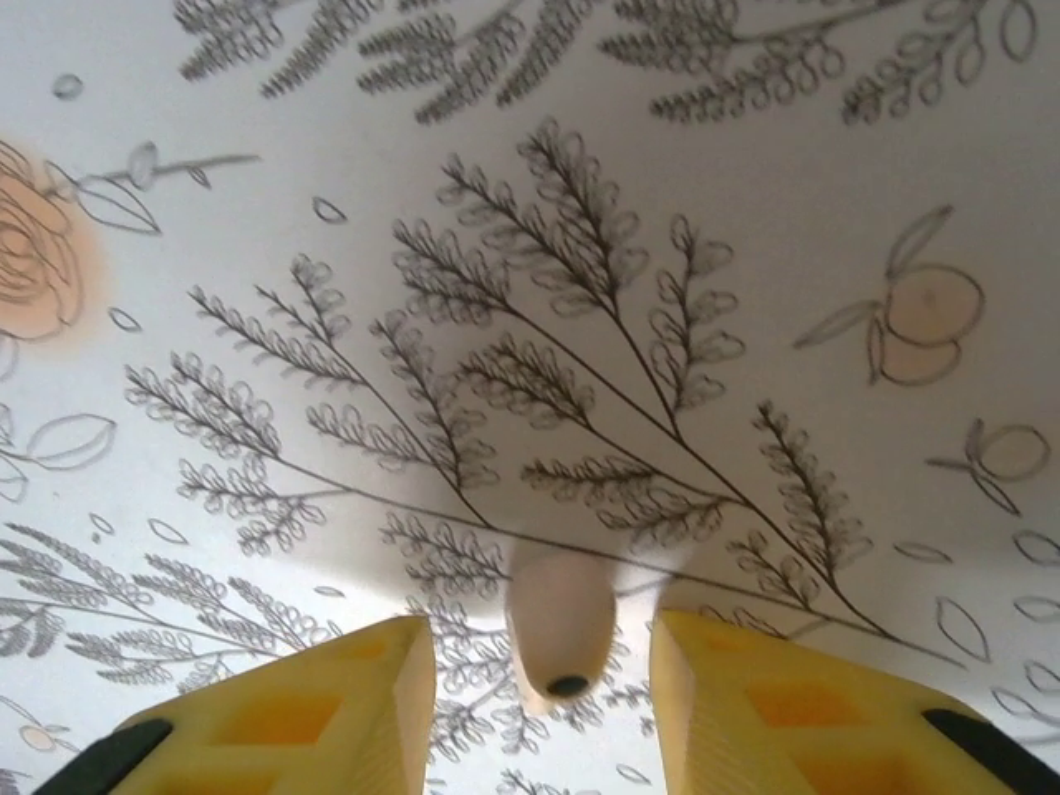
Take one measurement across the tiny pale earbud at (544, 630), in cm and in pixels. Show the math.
Physical size ≈ 1.4 cm
Endpoints: (507, 624), (611, 641)
Apparent size = √((611 − 507)² + (641 − 624)²) = 105 px
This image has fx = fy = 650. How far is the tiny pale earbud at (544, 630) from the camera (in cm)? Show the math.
Distance from the camera = focal length × physical size ÷ apparent size = 650 × 1.4 ÷ 105 = 8.7 cm
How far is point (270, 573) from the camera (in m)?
0.11
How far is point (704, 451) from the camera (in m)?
0.08
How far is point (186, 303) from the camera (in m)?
0.09
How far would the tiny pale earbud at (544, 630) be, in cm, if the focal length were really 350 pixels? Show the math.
Distance from the camera = focal length × physical size ÷ apparent size = 350 × 1.4 ÷ 105 = 4.7 cm
